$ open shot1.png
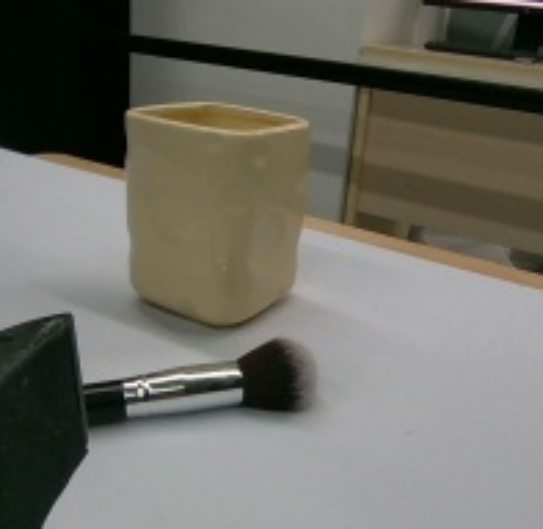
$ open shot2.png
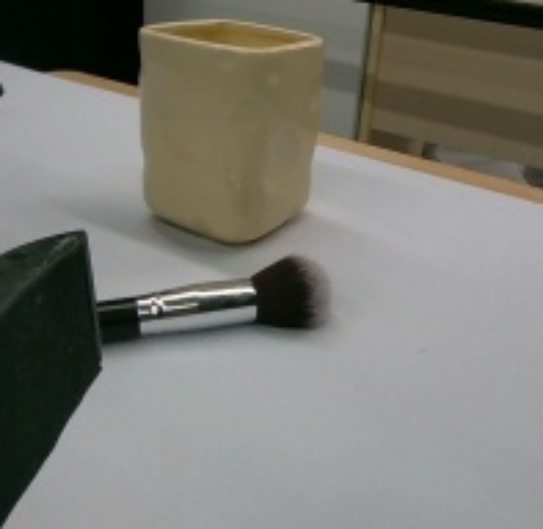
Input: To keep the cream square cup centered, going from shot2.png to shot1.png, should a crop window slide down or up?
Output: down
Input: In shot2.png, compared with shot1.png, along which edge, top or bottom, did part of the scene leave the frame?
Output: top
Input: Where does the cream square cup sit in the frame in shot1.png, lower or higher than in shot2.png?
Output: lower
